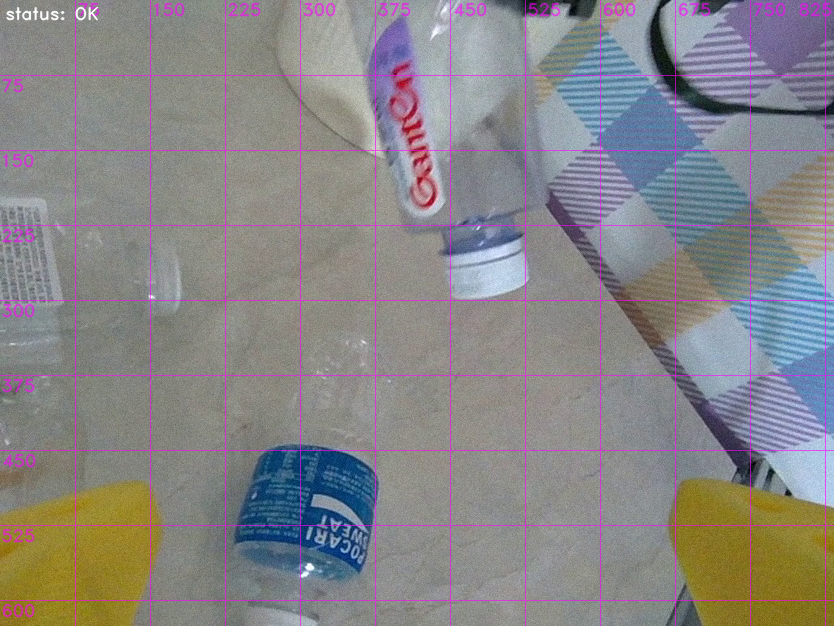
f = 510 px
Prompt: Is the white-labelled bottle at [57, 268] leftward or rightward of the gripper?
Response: left

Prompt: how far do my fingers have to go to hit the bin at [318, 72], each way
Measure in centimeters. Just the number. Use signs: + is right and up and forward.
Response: [-7.9, 6.8, 42.4]

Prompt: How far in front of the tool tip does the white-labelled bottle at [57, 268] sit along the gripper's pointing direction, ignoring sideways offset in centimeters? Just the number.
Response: 14.6

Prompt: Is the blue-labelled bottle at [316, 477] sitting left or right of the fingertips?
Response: left

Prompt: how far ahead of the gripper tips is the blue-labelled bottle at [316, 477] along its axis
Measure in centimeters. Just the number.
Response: 10.8

